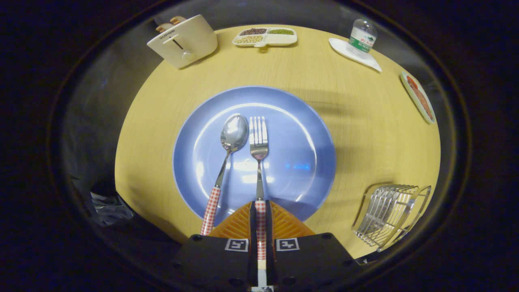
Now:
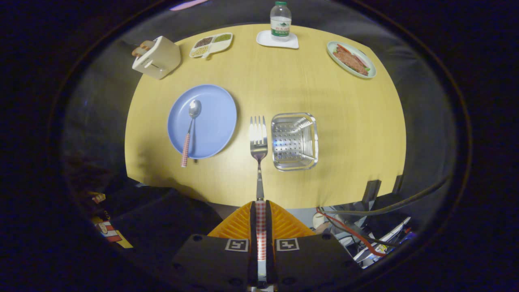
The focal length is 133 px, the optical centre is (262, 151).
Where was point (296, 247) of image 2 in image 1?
on the gripper
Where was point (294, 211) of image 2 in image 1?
hidden
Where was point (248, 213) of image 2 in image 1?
on the gripper
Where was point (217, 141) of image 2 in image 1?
hidden
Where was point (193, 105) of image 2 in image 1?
[234, 122]
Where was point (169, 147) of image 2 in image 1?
[174, 188]
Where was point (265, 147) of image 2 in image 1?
moved
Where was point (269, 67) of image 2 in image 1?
[360, 88]
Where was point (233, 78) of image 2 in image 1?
[314, 89]
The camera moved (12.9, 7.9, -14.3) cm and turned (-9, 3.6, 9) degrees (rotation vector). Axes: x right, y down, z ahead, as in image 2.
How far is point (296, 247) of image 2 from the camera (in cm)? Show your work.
Match in image 1: it moves with the camera, so can't triangulate
Depth ~ 5.6 cm
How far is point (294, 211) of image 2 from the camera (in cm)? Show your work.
Match in image 1: hidden, so can't triangulate
Depth ~ 113.6 cm
